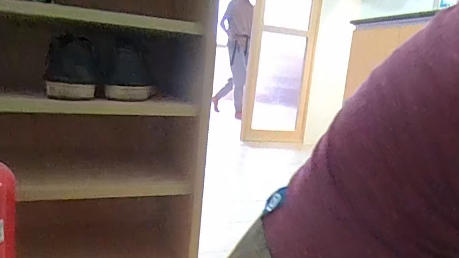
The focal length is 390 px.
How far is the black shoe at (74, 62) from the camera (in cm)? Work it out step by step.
Edge pixels: (71, 34), (71, 99)
True size across the line of sight ≈ 13.5 cm
Size in pixels = 99 − 34 = 65 px
Distance from the camera = focal length × true size / size in pixels = 390 × 13.5 / 65 = 81.0 cm
